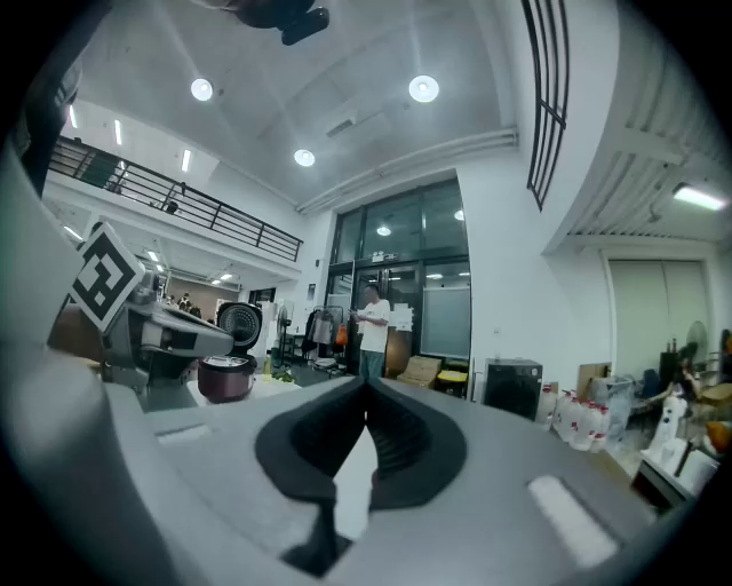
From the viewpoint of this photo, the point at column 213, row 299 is 5.9 metres away.
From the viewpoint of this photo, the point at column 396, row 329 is 3.4 metres away.
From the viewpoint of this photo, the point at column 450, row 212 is 3.2 metres away.
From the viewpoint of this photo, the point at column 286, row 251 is 4.8 metres away.
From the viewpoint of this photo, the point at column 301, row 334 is 4.2 metres away.
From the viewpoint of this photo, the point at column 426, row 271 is 3.3 metres away.
